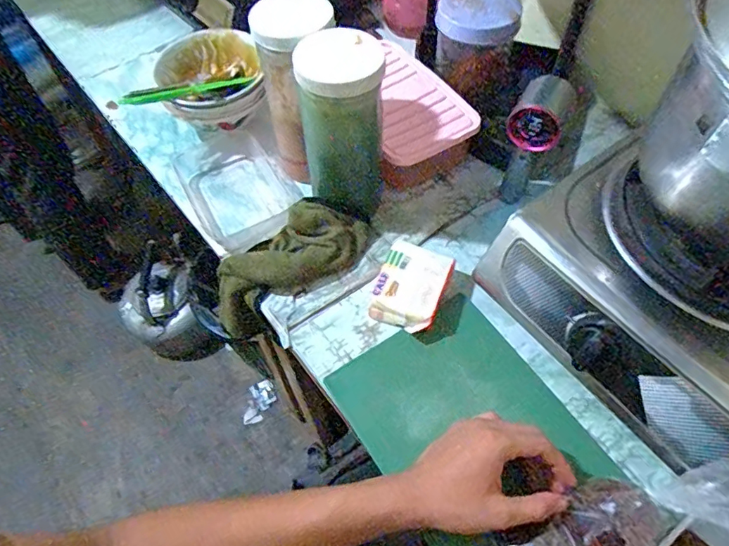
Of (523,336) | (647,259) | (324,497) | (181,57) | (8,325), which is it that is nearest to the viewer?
(324,497)

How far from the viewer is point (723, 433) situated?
15.90 inches

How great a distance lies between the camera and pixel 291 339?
0.54m

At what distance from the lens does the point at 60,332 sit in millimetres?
1187

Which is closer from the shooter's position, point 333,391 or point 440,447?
point 440,447

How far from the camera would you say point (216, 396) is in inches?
50.69

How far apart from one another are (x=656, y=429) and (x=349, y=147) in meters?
0.40

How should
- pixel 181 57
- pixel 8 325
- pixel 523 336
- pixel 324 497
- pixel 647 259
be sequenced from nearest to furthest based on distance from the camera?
pixel 324 497 < pixel 647 259 < pixel 523 336 < pixel 181 57 < pixel 8 325

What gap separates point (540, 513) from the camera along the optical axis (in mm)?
391

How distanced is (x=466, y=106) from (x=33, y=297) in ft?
3.60

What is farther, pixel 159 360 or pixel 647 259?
pixel 159 360

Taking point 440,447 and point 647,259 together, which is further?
point 647,259

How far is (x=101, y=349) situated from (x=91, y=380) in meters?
0.08

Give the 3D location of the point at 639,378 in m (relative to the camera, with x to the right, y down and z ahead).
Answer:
(0.243, 0.093, 0.436)

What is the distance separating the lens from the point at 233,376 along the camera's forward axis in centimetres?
130.1

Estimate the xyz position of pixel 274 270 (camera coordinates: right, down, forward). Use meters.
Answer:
(-0.105, -0.002, 0.572)

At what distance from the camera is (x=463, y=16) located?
0.63m

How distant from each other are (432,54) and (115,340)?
1020mm

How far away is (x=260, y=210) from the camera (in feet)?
2.07

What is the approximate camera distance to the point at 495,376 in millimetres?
521

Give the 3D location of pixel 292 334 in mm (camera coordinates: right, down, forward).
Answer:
(-80, 69, 543)

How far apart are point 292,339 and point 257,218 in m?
0.17
